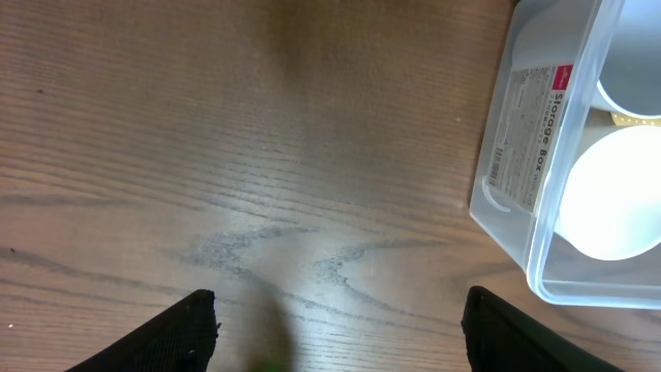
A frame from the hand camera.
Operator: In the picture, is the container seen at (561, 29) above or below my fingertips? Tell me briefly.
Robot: The container seen at (561, 29) appears above the fingertips in the picture.
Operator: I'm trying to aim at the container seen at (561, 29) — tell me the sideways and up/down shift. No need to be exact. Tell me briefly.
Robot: Needs 123 mm right and 70 mm up to point at the container seen at (561, 29).
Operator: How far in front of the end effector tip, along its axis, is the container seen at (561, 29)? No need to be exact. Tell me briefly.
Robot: That'd be 127 mm.
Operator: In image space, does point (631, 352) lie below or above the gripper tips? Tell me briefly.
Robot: In the picture, point (631, 352) is below the gripper tips.
